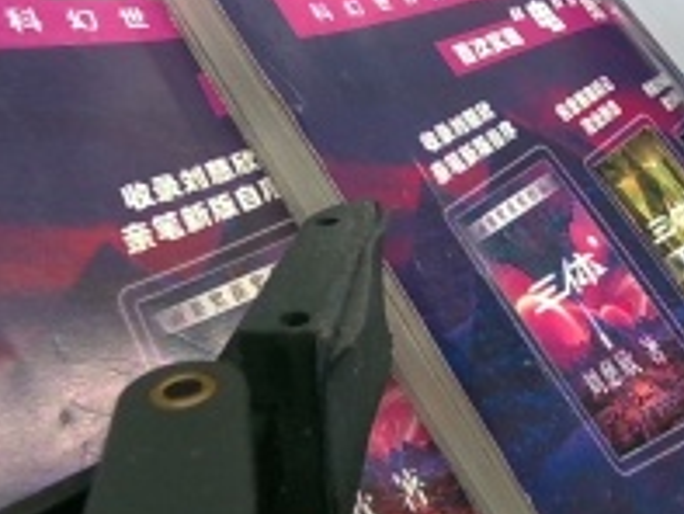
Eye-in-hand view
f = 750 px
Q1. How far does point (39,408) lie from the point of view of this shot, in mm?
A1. 100 mm

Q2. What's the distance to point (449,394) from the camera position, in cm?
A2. 12.1 cm

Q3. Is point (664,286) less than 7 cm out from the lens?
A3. no

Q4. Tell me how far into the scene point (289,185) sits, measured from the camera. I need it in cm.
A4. 13.4 cm

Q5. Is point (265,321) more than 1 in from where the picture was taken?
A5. yes

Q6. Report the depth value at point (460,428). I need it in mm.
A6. 120 mm

